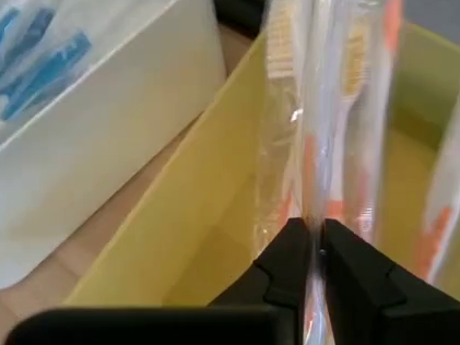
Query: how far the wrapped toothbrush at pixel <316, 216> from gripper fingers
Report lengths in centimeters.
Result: 0.6 centimeters.
